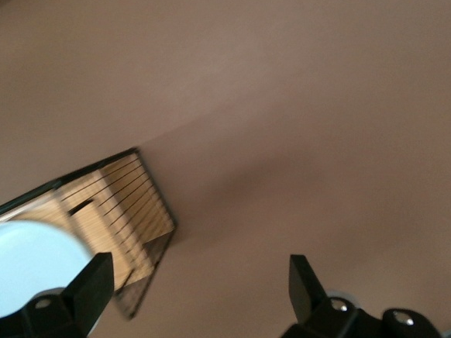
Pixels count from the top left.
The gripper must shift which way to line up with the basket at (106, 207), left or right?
left
